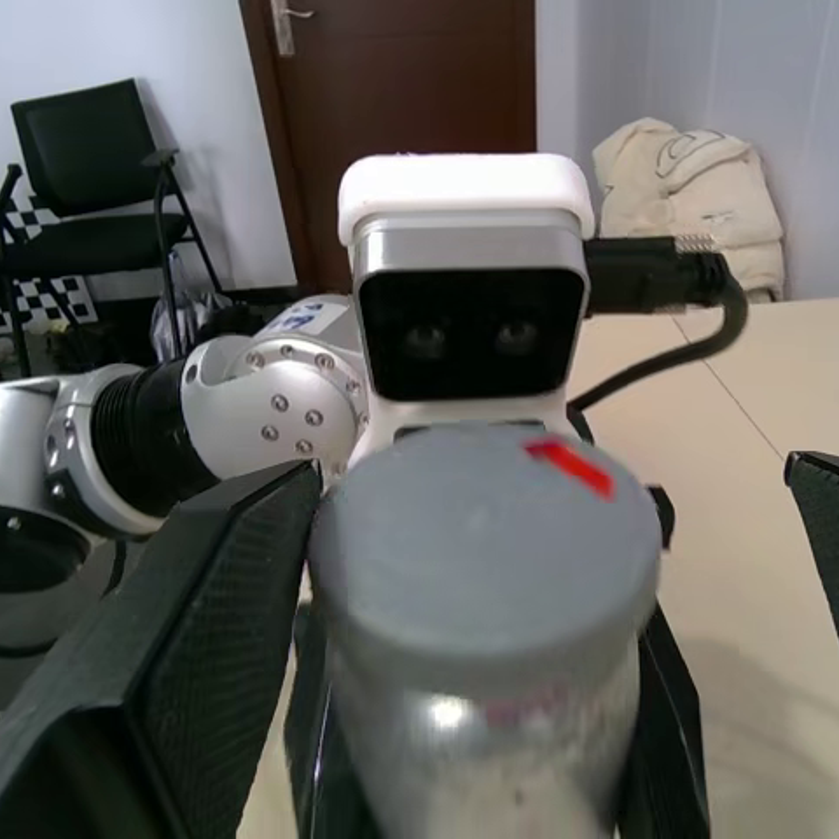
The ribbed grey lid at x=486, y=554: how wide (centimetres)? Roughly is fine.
4 cm
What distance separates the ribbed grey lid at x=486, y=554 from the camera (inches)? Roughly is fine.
3 in
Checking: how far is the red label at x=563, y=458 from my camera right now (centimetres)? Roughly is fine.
10 cm
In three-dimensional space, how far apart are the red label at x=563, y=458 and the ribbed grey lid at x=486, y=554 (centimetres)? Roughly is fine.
2 cm
